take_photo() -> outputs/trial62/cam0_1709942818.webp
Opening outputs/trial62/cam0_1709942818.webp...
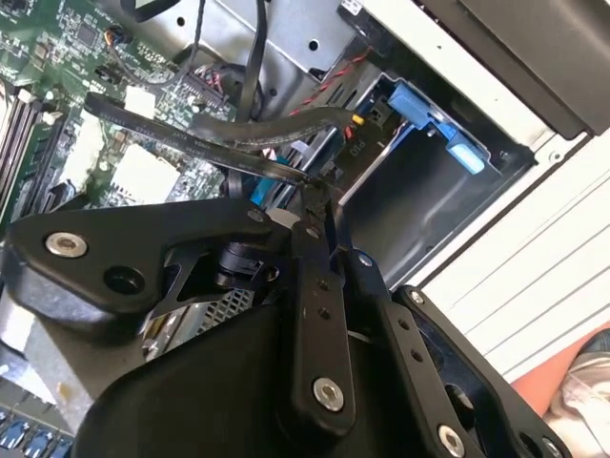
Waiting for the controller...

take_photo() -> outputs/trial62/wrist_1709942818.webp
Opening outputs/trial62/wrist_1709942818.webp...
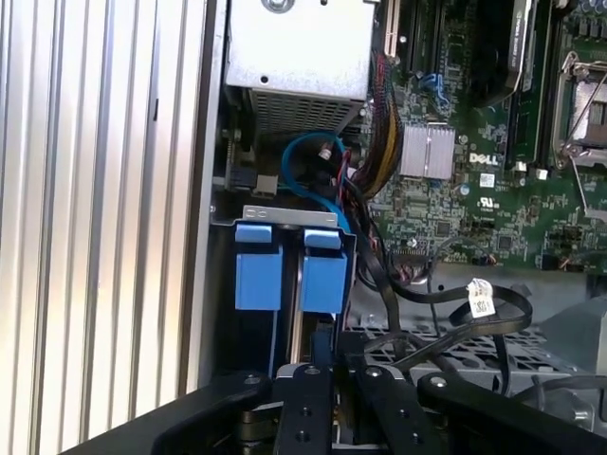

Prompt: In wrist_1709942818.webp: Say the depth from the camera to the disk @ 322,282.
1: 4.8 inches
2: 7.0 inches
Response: 2: 7.0 inches

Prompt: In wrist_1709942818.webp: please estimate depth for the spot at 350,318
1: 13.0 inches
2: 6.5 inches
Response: 1: 13.0 inches

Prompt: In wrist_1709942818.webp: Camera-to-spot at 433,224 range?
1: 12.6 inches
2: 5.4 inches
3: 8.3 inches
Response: 1: 12.6 inches

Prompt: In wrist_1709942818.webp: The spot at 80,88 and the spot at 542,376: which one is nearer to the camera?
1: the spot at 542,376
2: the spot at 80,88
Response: 1: the spot at 542,376

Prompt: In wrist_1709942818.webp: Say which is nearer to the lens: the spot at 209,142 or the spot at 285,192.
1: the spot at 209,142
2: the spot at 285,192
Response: 1: the spot at 209,142

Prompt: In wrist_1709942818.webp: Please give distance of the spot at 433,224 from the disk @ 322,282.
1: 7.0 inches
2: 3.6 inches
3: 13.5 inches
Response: 1: 7.0 inches

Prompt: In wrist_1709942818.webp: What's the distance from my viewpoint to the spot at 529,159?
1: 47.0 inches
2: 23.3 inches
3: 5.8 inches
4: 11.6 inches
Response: 4: 11.6 inches

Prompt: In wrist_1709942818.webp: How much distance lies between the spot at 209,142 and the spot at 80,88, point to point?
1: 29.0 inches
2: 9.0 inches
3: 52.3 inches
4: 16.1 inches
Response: 2: 9.0 inches

